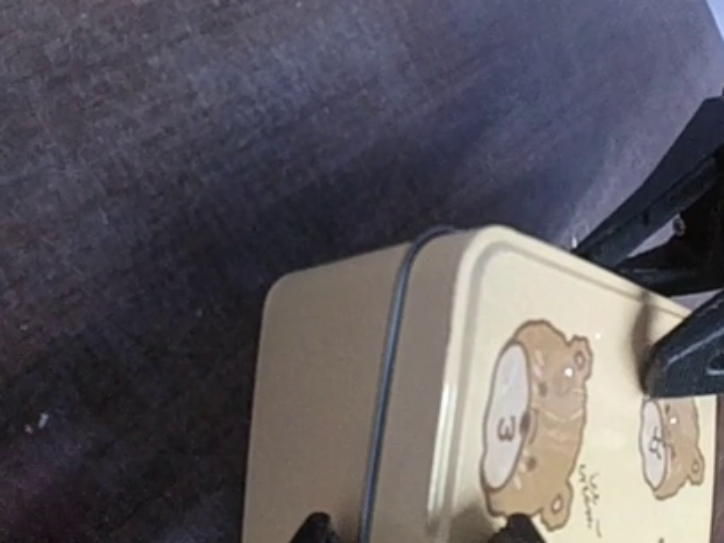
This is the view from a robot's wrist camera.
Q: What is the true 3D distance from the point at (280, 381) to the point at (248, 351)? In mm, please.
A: 18 mm
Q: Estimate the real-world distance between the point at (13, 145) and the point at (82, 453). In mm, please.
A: 64 mm
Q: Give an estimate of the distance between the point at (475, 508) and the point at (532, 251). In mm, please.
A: 47 mm
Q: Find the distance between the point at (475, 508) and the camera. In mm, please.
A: 92 mm
